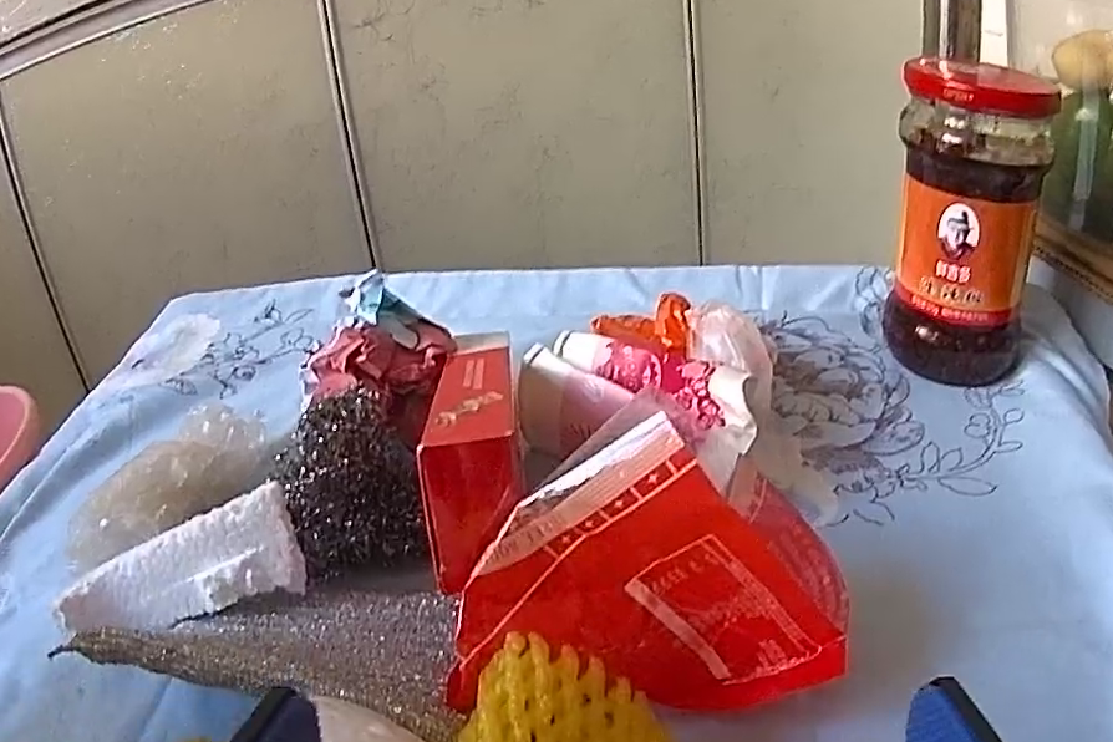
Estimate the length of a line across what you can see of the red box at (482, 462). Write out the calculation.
True span ≈ 2.4 cm
Edges: (418, 470), (520, 458)
Span in the image = √((520 - 418)² + (470 - 458)²) = 103 px
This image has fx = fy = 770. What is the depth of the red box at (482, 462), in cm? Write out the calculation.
Depth = focal length · true span / span in the image = 770 · 2.4 / 103 = 17.9 cm
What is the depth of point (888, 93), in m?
0.868
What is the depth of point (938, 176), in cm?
26.5
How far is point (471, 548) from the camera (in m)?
0.188
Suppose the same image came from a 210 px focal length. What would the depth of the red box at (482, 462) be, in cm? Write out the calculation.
Depth = focal length · true span / span in the image = 210 · 2.4 / 103 = 4.9 cm
